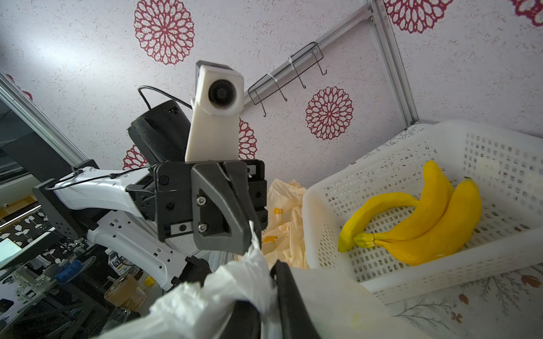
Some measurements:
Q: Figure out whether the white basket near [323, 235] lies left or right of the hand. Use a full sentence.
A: The white basket near [323, 235] is positioned to the gripper's right.
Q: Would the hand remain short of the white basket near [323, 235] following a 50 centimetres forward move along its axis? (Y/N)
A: N
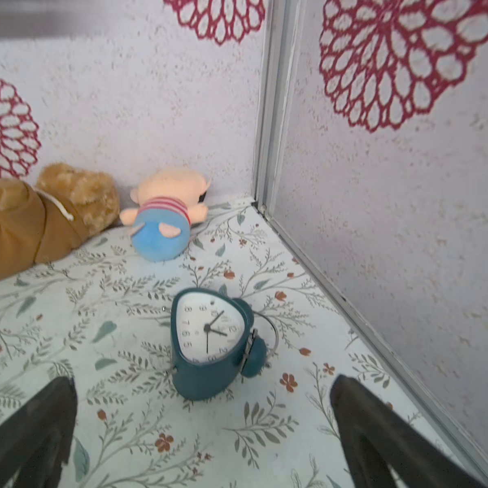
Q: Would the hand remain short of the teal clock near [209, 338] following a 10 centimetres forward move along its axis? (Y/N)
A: Y
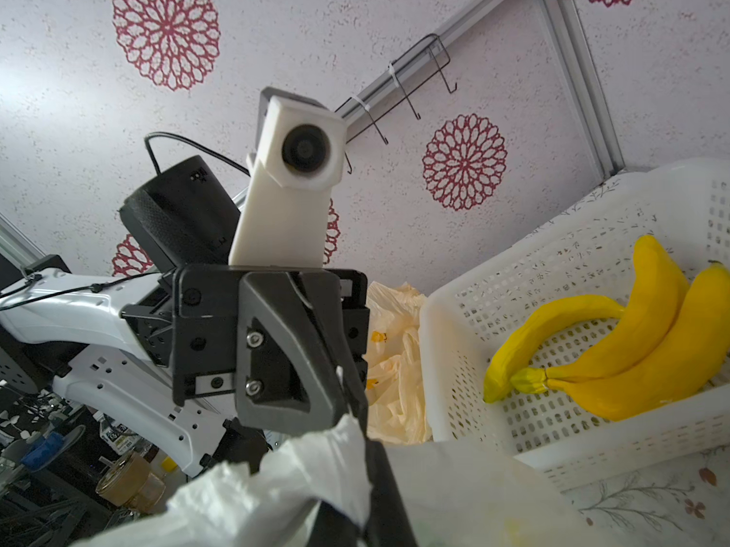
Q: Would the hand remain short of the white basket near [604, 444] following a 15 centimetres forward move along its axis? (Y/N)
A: N
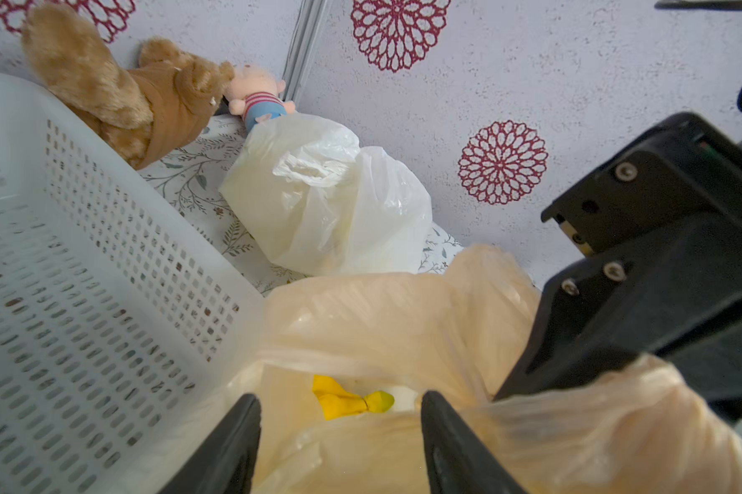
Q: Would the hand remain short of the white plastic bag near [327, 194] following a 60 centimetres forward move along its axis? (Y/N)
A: N
